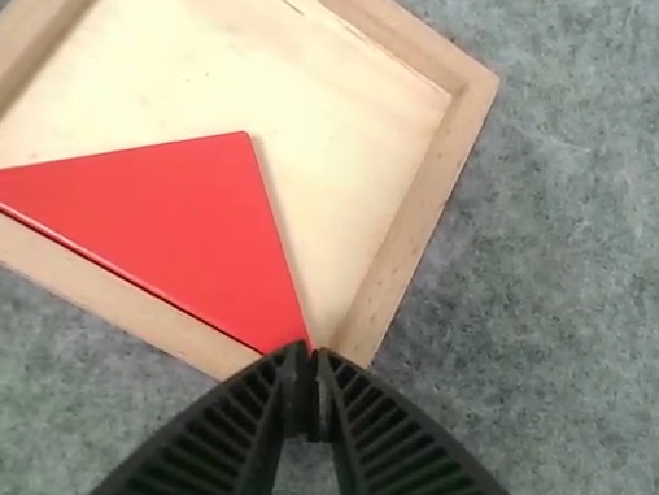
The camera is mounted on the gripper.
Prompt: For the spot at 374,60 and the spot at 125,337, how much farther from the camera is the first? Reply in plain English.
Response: The gap is 3.7 cm.

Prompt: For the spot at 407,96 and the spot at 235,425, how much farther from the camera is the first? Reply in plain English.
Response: The gap is 8.1 cm.

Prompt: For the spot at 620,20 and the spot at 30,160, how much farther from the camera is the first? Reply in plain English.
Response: The gap is 6.9 cm.

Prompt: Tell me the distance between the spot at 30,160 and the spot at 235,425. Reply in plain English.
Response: Somewhere around 9.0 cm.

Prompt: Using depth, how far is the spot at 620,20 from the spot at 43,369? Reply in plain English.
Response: That's roughly 22.4 cm.

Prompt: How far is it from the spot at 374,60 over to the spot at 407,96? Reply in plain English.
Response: It's about 1.5 cm.

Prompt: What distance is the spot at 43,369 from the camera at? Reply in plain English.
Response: It's 14.1 cm away.

